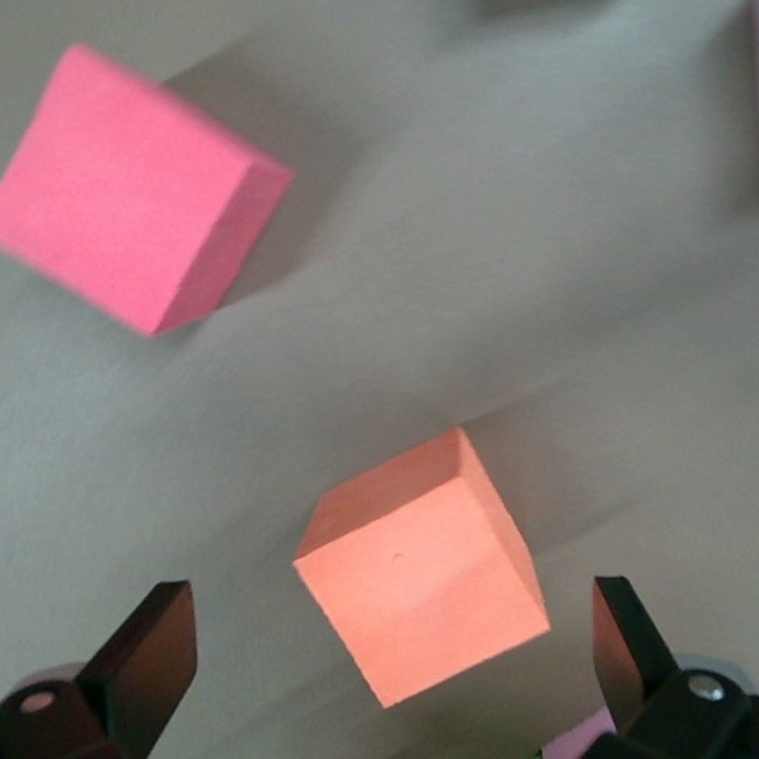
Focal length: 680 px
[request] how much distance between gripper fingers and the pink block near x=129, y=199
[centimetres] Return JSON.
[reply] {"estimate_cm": 13.1}
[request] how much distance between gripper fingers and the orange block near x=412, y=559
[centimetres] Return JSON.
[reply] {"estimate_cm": 4.8}
